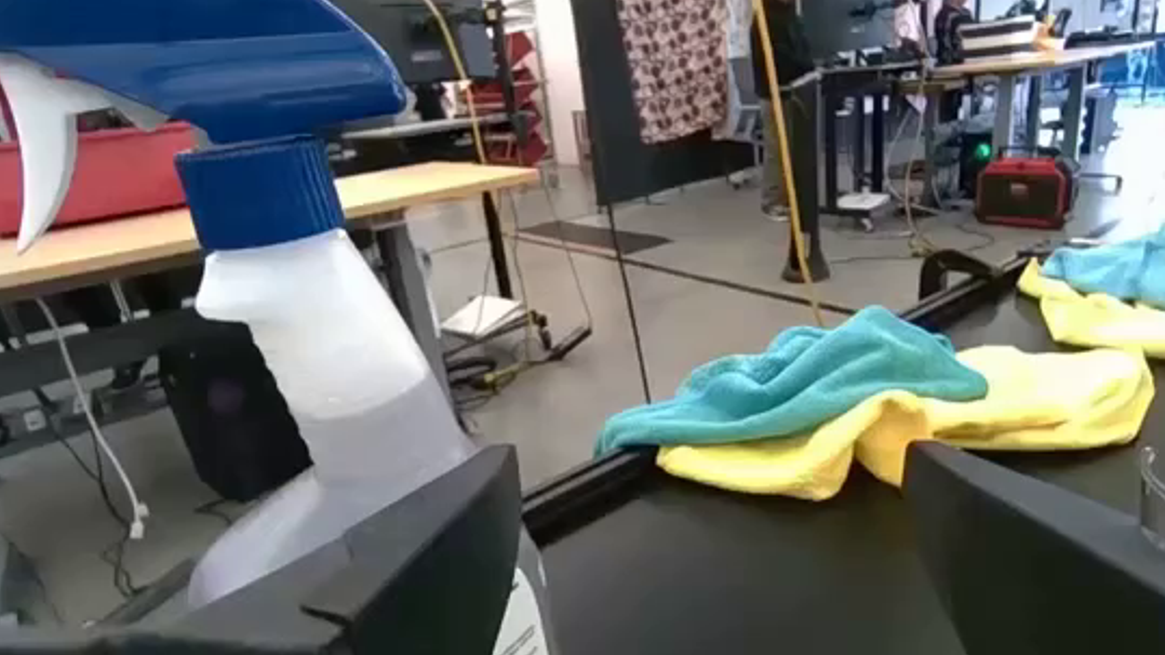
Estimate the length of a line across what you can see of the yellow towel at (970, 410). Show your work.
True span ≈ 33.3 cm
Endpoints: (663, 469), (1150, 376)
Span in the image = √((1150 − 663)² + (469 − 376)²) = 496 px
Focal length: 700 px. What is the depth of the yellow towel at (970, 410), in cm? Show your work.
Depth = focal length × true span ÷ span in the image = 700 × 33.3 ÷ 496 = 47.0 cm
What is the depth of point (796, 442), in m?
0.430
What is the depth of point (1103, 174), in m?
4.168
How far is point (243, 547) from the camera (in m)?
0.193
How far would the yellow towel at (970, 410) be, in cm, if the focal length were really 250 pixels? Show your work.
Depth = focal length × true span ÷ span in the image = 250 × 33.3 ÷ 496 = 16.8 cm
